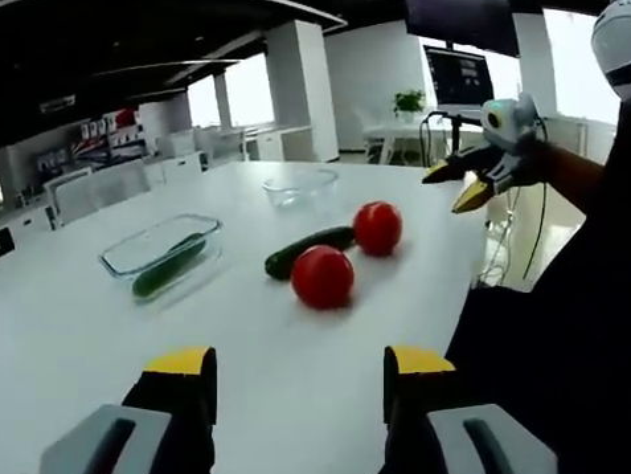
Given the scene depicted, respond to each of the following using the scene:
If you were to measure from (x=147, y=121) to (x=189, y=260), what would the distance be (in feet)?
20.996

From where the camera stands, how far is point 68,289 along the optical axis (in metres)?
0.361

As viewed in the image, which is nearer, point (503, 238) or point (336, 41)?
point (503, 238)

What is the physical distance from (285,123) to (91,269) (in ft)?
14.581

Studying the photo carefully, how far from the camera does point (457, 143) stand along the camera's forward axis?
987 millimetres

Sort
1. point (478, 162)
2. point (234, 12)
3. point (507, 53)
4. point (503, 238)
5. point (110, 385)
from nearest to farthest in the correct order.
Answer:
1. point (110, 385)
2. point (478, 162)
3. point (507, 53)
4. point (503, 238)
5. point (234, 12)

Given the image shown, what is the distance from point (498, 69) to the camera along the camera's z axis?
305.6 cm

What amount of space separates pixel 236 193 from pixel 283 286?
1.668ft

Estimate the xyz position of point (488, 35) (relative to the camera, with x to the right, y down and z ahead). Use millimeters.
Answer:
(654, -708, 672)

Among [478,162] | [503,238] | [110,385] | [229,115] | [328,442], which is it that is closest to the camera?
[328,442]

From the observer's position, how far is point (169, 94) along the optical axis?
204.96 inches

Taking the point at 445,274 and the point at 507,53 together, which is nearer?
the point at 445,274

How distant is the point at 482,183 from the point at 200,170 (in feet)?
8.739

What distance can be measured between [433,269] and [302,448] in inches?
10.62

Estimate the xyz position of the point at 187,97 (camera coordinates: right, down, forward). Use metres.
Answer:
(-3.003, -3.246, 5.500)

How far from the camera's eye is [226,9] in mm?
2848

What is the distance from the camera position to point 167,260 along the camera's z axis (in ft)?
1.101

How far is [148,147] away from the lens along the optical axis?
5143 millimetres

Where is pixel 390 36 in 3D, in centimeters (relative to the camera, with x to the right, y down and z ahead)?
(133.7, -331.6, 370.9)

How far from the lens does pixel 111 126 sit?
4.525 metres

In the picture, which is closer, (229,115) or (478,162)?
(478,162)

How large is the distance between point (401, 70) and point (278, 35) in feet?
6.991

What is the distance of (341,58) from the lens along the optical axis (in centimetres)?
435.9
